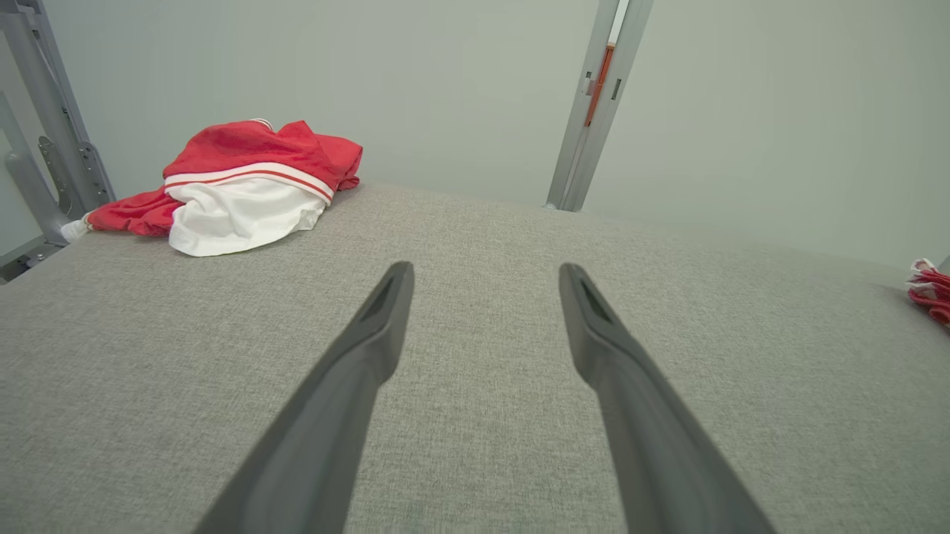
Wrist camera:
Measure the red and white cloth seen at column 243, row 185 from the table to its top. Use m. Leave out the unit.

0.063

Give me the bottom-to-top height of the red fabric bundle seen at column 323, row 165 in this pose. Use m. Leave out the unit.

0.065

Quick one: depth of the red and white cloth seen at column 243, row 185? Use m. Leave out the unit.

0.310

